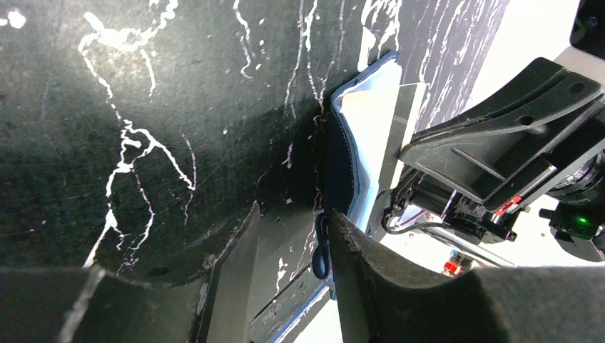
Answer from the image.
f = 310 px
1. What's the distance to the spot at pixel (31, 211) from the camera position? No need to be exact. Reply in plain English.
The spot at pixel (31, 211) has a depth from the camera of 8 centimeters.
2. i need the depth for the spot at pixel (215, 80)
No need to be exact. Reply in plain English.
The camera's distance to the spot at pixel (215, 80) comes out to 11 centimeters.
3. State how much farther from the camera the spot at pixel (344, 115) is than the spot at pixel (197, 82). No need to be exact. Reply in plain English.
The spot at pixel (344, 115) is farther from the camera than the spot at pixel (197, 82) by 6 centimeters.
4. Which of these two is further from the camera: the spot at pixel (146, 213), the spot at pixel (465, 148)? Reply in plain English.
As for the spot at pixel (146, 213) and the spot at pixel (465, 148), the farther away is the spot at pixel (465, 148).
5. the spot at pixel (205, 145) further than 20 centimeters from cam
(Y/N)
N.
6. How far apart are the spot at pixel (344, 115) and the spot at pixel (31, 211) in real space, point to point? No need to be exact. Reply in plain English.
The spot at pixel (344, 115) and the spot at pixel (31, 211) are 14 centimeters apart.
